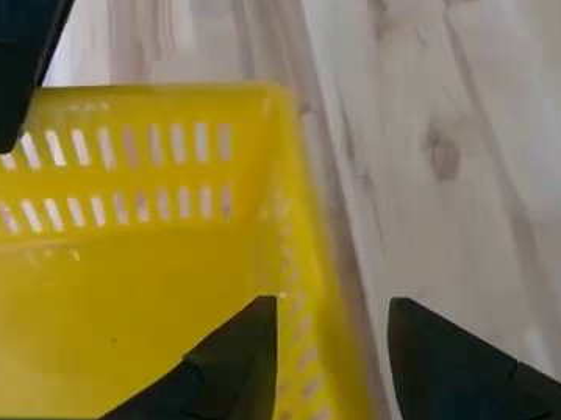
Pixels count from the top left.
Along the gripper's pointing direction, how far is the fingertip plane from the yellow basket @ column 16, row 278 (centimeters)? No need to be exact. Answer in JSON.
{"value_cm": 8}
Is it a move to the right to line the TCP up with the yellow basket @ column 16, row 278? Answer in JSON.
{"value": false}
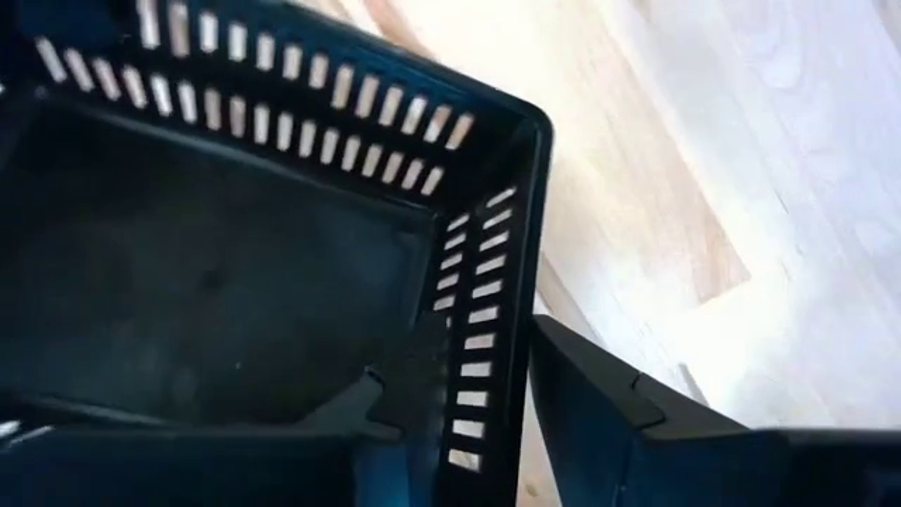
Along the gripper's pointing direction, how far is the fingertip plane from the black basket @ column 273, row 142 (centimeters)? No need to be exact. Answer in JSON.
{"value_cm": 9}
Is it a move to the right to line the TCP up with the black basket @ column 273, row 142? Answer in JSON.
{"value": false}
